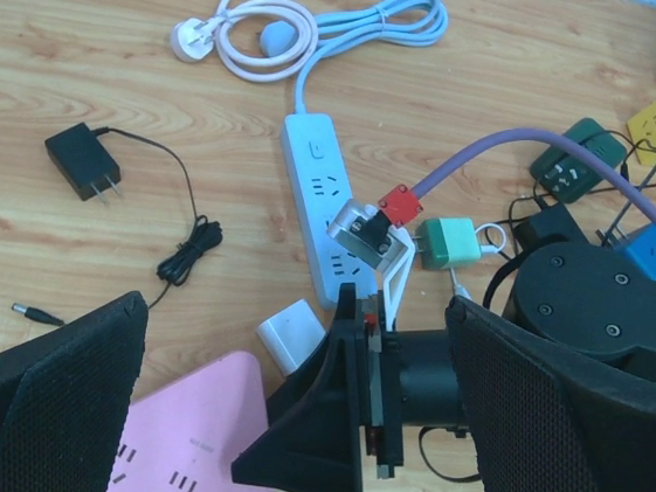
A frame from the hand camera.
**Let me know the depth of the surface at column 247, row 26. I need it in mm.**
about 501 millimeters

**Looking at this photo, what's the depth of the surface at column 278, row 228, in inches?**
about 16.8 inches

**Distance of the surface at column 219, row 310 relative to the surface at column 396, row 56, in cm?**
about 34.1 centimeters

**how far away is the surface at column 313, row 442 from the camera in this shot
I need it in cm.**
about 28.3 centimeters

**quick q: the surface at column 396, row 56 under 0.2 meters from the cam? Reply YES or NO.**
NO

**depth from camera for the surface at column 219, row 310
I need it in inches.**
about 15.1 inches

